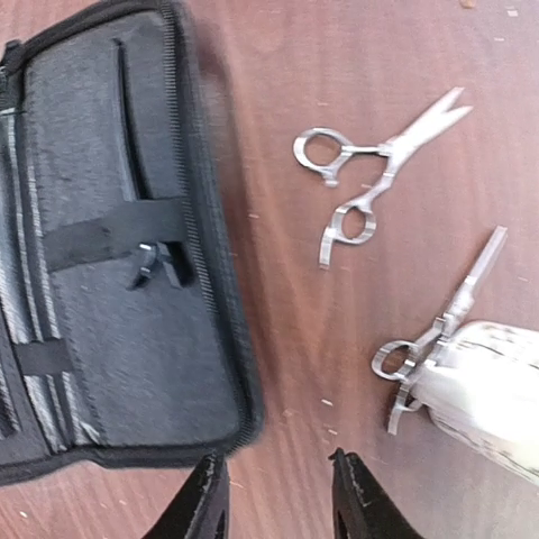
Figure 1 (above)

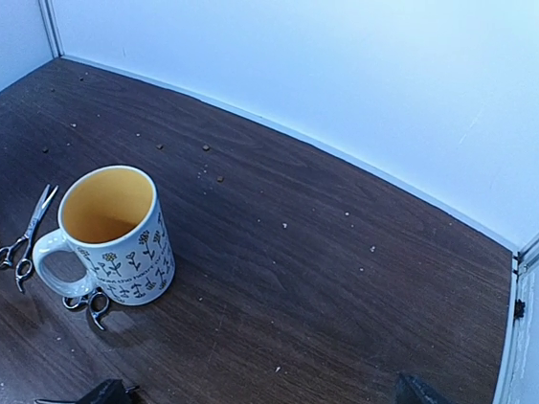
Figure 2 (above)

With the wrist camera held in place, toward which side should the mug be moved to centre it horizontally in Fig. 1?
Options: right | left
left
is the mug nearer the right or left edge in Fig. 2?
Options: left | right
left
